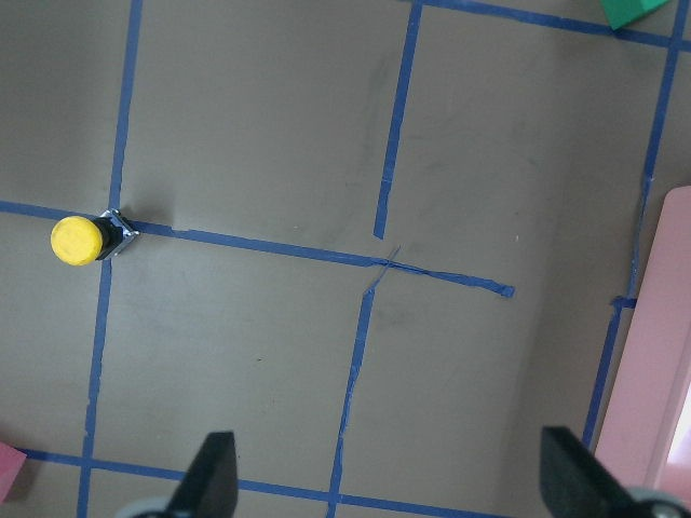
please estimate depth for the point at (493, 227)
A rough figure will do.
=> Roughly 460 mm.
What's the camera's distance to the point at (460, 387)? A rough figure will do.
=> Roughly 477 mm.
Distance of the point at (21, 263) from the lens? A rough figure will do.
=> Roughly 458 mm.
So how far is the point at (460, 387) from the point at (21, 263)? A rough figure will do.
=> Roughly 424 mm.
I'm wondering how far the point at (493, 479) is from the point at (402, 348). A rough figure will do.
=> Roughly 161 mm.
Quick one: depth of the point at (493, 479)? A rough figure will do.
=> Roughly 488 mm.
